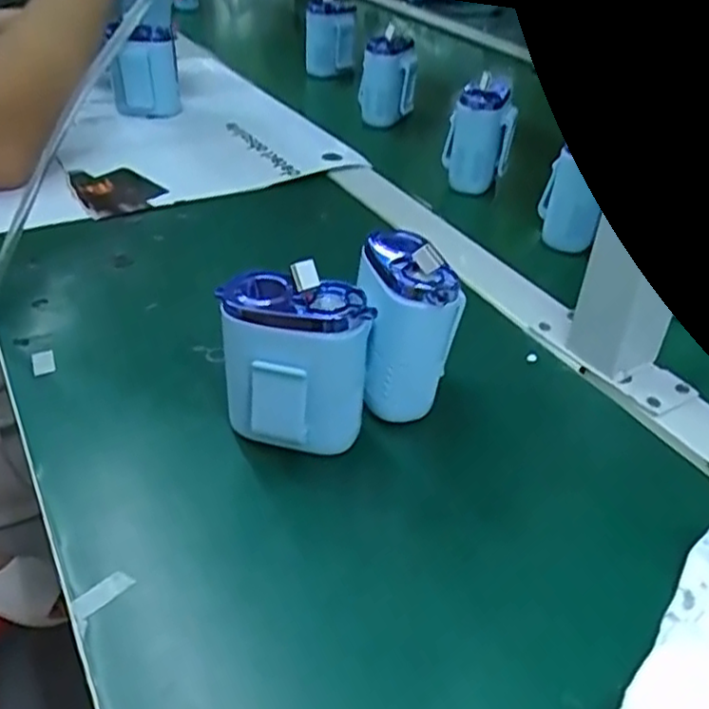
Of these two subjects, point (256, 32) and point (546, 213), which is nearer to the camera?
point (546, 213)

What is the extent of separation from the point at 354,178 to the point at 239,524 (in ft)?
1.295

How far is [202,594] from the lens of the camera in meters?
0.292

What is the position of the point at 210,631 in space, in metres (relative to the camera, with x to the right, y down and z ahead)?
(-0.057, 0.109, 0.279)

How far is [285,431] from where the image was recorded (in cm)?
33.7

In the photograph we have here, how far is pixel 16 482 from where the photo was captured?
0.794 metres

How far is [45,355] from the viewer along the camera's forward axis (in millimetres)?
405

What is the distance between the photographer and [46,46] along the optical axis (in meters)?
0.594

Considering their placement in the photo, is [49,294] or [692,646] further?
[49,294]

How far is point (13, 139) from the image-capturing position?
0.622m

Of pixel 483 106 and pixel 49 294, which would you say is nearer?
pixel 49 294

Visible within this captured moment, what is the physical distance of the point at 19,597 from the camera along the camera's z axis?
0.913 m

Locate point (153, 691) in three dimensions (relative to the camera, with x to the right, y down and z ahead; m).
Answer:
(-0.072, 0.121, 0.255)

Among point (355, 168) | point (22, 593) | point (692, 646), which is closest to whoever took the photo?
point (692, 646)

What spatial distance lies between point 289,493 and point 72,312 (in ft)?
0.753

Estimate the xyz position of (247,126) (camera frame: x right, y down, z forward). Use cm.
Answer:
(-10.6, -22.6, 70.4)

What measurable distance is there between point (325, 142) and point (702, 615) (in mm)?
633

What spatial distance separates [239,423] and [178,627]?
10.7cm

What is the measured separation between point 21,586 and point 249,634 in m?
0.759

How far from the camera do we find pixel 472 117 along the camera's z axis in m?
0.589

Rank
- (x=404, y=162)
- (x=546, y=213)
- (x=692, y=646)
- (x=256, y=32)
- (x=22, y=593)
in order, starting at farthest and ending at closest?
(x=256, y=32) → (x=22, y=593) → (x=404, y=162) → (x=546, y=213) → (x=692, y=646)

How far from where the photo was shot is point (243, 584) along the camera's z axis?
30.0cm

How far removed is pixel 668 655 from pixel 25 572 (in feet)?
2.785
